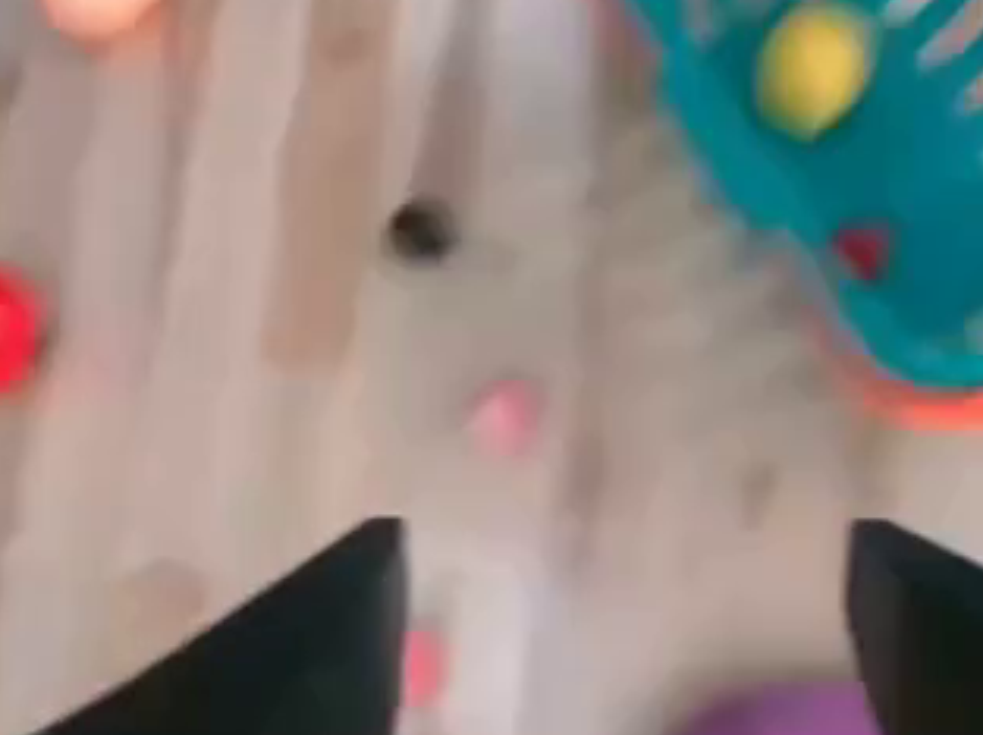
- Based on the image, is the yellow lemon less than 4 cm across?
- no
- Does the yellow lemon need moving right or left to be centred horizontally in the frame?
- left
